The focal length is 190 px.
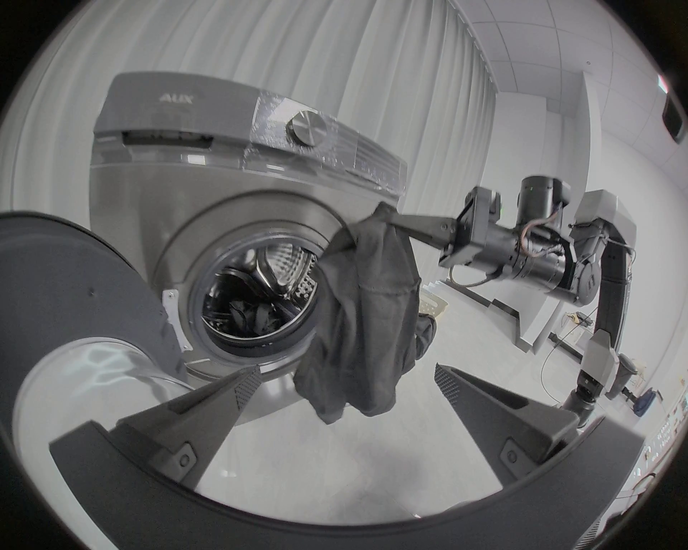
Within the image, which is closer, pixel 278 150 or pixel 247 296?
pixel 278 150

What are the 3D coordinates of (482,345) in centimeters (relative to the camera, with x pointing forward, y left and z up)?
(122.4, -111.4, -57.1)

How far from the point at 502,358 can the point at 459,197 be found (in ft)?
5.097

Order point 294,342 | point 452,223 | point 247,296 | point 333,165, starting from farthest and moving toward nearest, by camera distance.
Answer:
point 247,296, point 294,342, point 333,165, point 452,223

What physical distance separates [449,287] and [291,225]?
2.603m

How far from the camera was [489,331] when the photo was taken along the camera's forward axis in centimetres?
145.7

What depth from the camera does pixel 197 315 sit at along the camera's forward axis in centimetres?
26.2

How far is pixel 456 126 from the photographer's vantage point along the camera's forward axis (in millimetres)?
1123

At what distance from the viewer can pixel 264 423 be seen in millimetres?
490

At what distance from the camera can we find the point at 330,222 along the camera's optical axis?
359 mm

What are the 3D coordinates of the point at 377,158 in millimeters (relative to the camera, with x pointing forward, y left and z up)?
(346, -68, 242)

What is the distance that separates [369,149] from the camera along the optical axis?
32.6 centimetres

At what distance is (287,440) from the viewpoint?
461mm

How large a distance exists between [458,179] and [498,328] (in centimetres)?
155.9

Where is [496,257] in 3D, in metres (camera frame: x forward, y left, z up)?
(0.164, -0.163, 0.017)

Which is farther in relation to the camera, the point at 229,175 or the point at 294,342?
the point at 294,342

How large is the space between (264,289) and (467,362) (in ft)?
4.156

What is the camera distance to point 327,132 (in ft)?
0.855

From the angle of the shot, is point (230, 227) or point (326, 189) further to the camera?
point (326, 189)

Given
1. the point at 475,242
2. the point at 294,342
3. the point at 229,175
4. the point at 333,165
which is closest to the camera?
the point at 475,242

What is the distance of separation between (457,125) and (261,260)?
176.7 cm

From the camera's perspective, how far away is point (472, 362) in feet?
3.321

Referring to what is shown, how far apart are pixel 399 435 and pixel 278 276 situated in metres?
0.764
